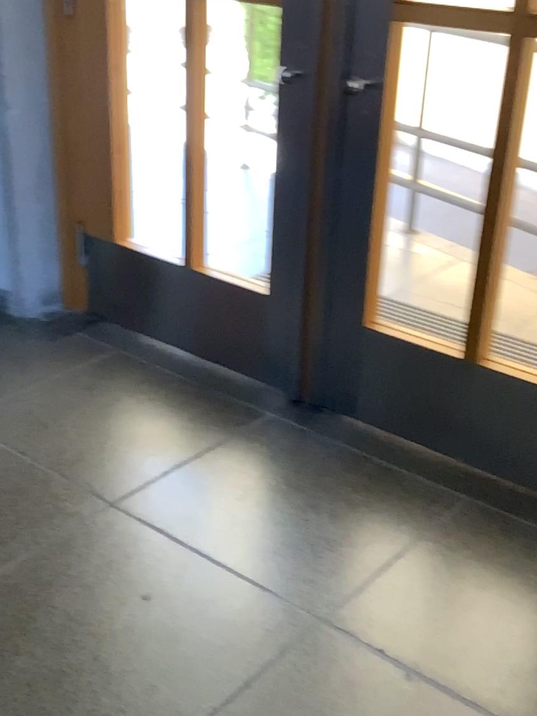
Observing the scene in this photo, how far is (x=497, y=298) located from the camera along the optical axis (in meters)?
3.91

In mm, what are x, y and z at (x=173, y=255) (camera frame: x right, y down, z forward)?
(-318, -343, 3398)

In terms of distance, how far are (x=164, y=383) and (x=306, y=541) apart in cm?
94

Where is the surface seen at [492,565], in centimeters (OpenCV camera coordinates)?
(55, 51, 250)

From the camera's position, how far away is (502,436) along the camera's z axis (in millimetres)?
2801

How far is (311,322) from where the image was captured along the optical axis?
309 cm

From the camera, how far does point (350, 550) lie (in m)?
2.53

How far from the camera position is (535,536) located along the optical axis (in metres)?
2.62

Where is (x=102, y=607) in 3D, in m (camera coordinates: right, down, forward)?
(-0.38, 0.57, 2.29)

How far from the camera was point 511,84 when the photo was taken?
2.45 metres

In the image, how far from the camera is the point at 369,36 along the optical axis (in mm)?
2655

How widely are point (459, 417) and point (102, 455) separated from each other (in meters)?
1.02

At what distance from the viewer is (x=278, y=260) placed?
3.09 meters

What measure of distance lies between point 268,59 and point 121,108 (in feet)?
2.15

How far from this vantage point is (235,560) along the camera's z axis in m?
2.47
